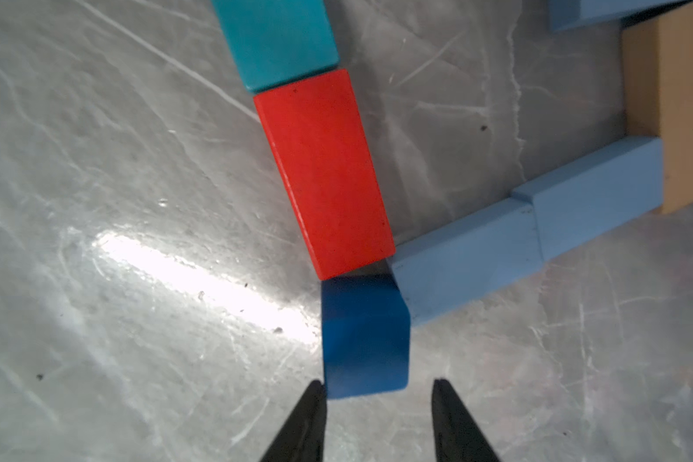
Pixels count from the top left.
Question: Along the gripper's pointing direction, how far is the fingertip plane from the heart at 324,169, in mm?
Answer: 31

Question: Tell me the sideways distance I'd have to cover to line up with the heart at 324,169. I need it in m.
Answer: 0.018 to the left

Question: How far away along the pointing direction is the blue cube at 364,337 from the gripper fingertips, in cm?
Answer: 0.9

